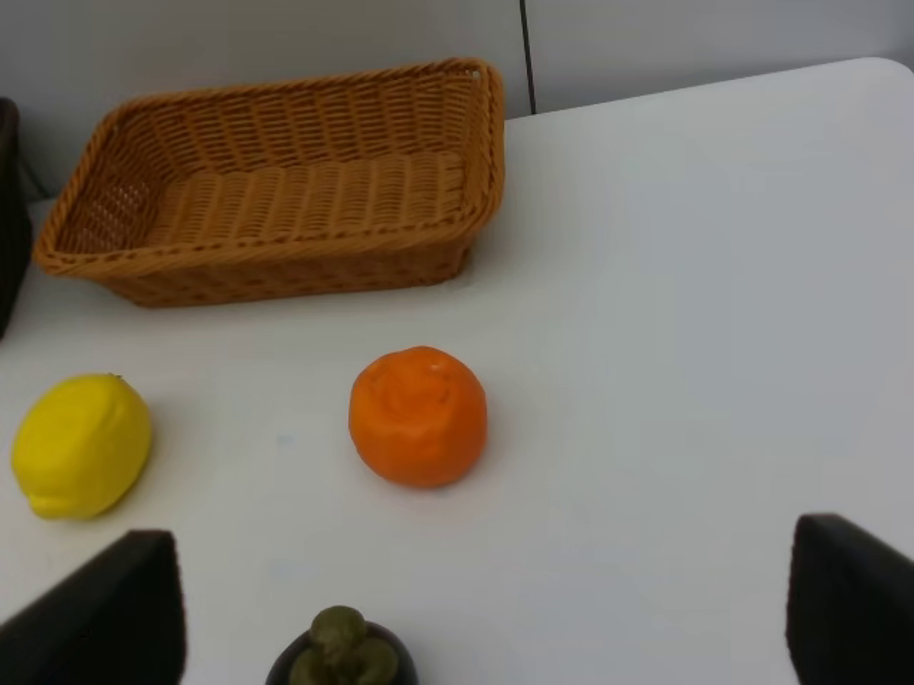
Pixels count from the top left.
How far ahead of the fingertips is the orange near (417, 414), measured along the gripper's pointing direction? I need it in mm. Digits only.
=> 274
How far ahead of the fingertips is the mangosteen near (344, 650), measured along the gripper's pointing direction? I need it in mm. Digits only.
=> 167
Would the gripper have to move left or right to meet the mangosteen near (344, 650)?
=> left
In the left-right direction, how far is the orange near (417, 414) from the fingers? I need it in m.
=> left: 0.021
